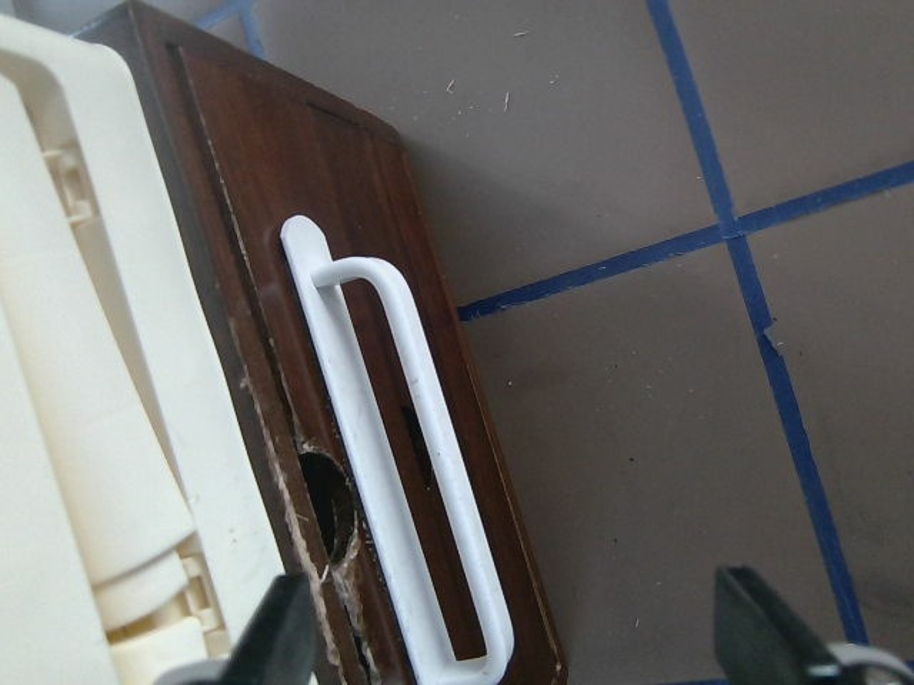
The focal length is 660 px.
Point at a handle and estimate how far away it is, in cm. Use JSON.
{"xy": [319, 277], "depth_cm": 23.9}
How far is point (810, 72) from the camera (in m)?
0.324
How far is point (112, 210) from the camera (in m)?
0.180
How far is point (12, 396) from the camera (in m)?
0.141
